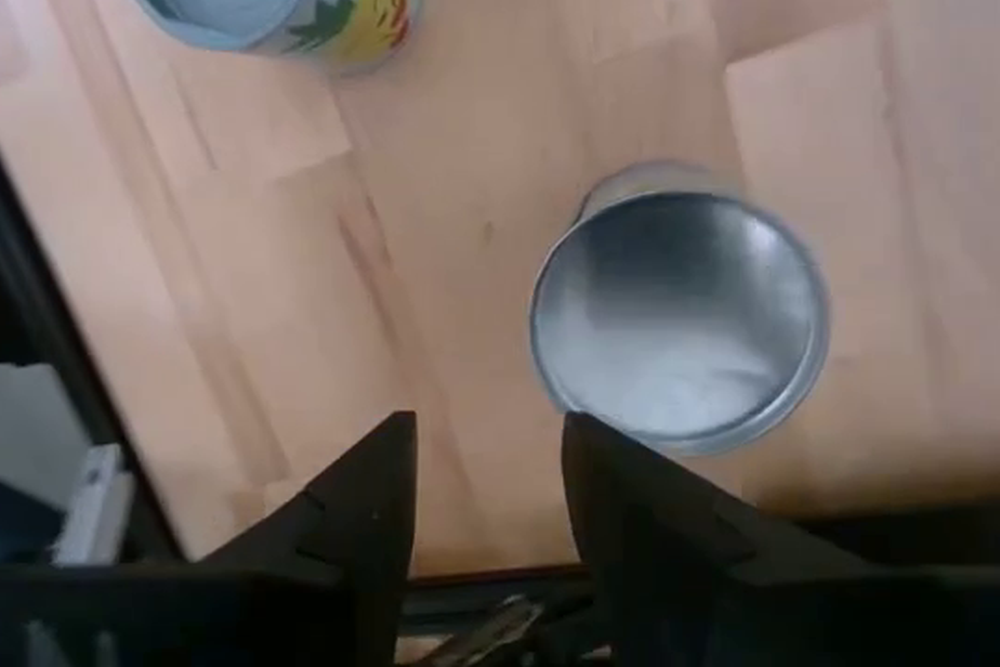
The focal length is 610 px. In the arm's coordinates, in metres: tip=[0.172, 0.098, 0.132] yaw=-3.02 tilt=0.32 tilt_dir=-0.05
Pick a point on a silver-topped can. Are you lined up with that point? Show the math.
Silver-topped can: pixel (679, 318)
Going straight down, the gripper lands at: (548, 345)
Offset right in the picture ≈ 0.030 m
Offset up in the picture ≈ 0.010 m
Picture right, in the arm's axes = (cos(yaw), sin(yaw)) = (cos(-3.02), sin(-3.02)) = (-0.993, -0.121)
Picture up, in the arm's axes = (-sin(yaw), cos(yaw)) = (0.121, -0.993)
Move = offset right × picture right + offset up × picture up = 0.030 × (-0.993, -0.121) + 0.010 × (0.121, -0.993) = (-0.029, -0.014) m
New position = tip + move = (0.172, 0.098) + (-0.029, -0.014) = (0.143, 0.084) m
Distance to move = √((-0.029)² + (-0.014)²) = 0.032 m
Lined up (within 0.02 m)? 0.032 ≥ 0.02, so no
